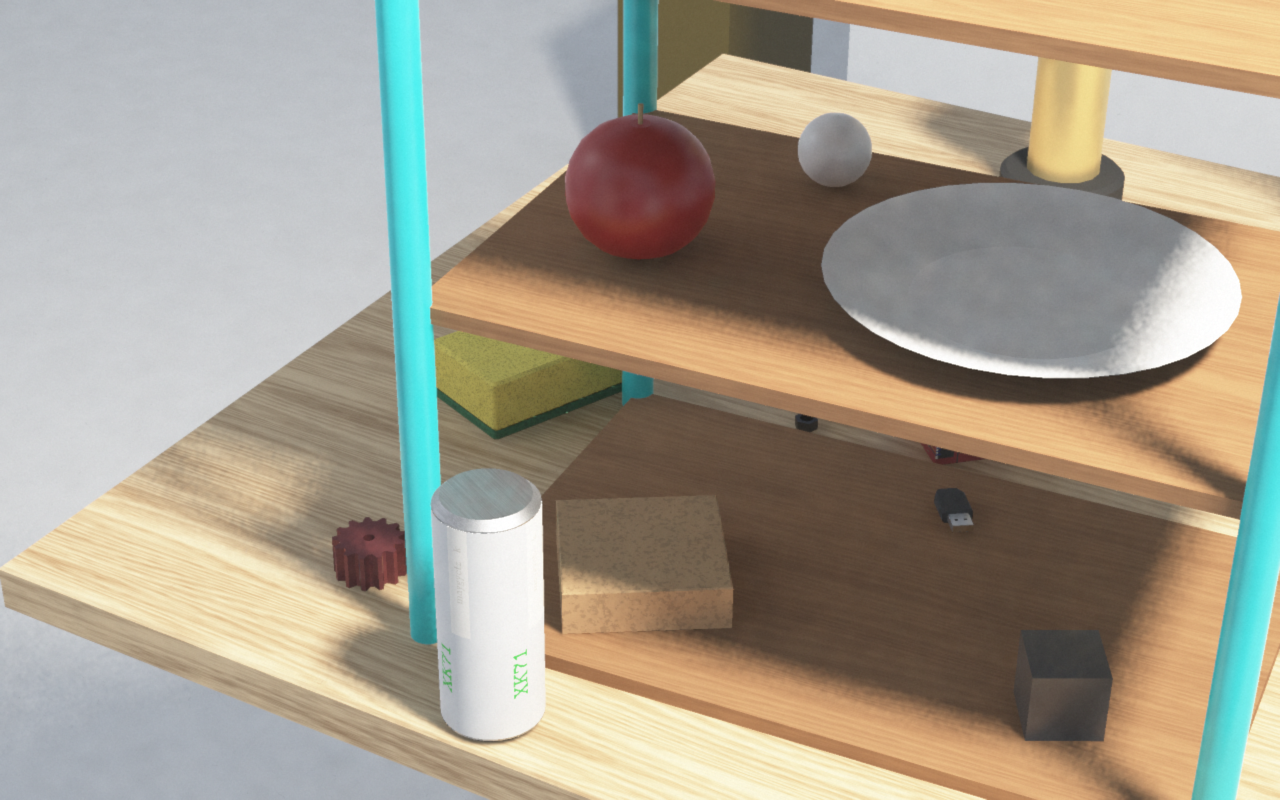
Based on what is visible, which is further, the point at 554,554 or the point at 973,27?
the point at 554,554

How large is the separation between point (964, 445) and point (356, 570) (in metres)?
0.387

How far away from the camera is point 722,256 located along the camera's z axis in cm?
114.3

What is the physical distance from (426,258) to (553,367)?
0.981 ft

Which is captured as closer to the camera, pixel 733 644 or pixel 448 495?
pixel 448 495

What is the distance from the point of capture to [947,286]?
3.638ft

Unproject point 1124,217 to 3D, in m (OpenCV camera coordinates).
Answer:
(0.247, -0.093, 1.148)

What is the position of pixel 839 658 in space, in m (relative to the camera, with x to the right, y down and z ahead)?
(0.104, 0.135, 1.171)

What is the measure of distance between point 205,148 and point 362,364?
8.156 feet

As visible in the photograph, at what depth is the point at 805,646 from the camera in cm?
118.0

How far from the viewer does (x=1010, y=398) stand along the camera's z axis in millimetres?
1025

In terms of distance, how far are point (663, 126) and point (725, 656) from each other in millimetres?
277

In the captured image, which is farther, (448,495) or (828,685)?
(828,685)

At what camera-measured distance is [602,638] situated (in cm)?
118.4

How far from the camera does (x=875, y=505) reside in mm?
1294

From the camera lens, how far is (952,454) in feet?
4.414

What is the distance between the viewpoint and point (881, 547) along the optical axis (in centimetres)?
125.8
